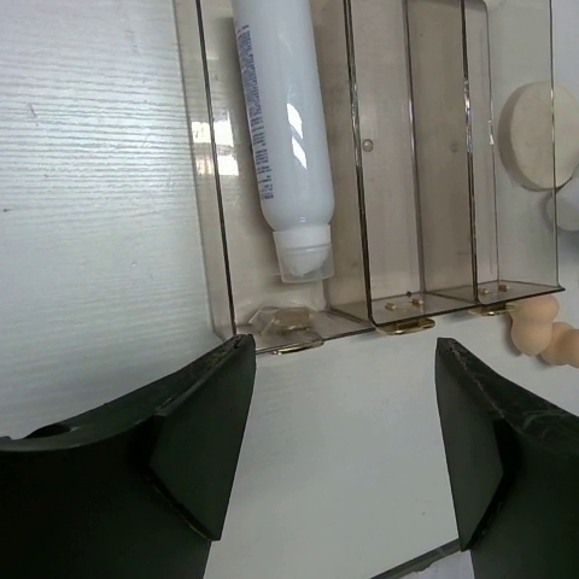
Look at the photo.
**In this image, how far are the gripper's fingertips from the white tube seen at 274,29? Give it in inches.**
7.3 in

